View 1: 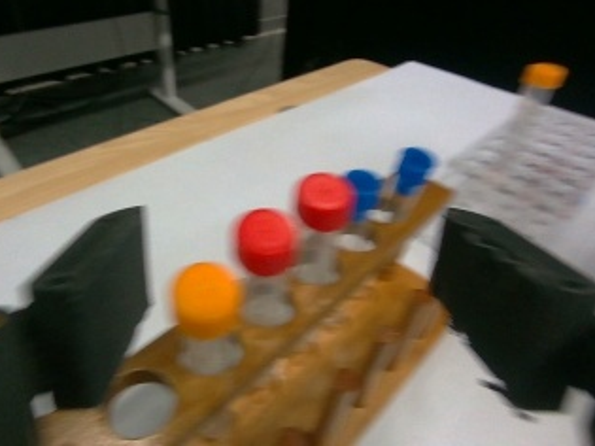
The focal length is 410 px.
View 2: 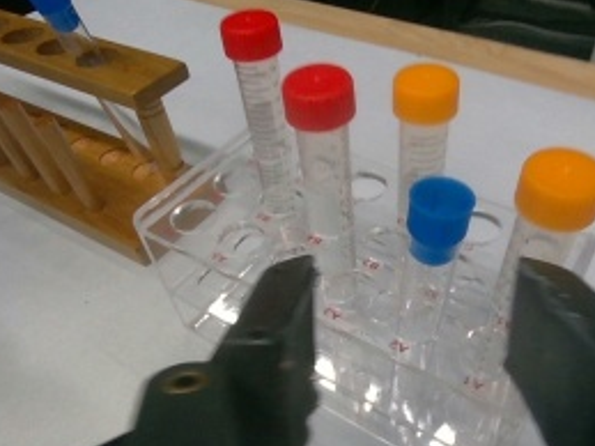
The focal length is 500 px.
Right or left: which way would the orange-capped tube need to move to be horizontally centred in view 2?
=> Left.
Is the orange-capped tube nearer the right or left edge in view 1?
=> Left.
